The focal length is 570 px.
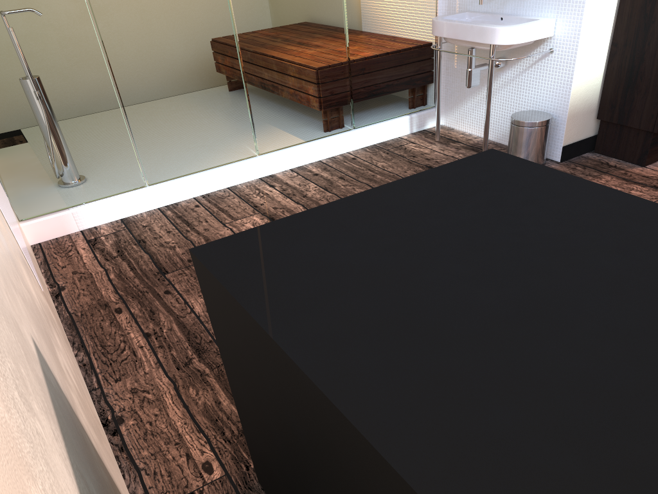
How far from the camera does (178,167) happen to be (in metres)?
3.19

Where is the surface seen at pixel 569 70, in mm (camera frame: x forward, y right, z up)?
(3020, 1277, 1056)

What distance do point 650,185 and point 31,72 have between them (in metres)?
3.07

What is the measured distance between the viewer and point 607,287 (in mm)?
878

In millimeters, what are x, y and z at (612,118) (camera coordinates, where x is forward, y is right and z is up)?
(3176, 1583, 846)

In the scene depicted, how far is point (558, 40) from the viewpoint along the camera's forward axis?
302cm

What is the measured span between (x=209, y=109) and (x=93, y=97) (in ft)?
1.97

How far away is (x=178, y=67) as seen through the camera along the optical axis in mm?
2950

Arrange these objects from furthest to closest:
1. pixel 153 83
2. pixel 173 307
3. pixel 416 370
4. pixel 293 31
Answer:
pixel 293 31, pixel 153 83, pixel 173 307, pixel 416 370

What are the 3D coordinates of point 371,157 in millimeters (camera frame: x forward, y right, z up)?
(3609, 271, 713)

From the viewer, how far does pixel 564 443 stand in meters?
0.64

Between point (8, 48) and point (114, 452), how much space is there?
189 cm

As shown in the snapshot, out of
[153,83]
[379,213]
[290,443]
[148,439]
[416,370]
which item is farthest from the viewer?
[153,83]

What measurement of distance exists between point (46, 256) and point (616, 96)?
3.11 m

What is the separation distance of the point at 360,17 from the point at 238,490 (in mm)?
2800

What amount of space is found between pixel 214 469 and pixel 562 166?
2579 mm

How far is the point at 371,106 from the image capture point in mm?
3692

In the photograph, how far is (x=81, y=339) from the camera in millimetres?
2207

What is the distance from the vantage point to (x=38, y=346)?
1.05 metres

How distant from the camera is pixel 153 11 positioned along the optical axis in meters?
2.78

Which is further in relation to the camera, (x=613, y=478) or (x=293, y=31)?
(x=293, y=31)

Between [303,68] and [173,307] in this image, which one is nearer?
[173,307]

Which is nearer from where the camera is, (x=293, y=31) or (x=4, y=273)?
(x=4, y=273)
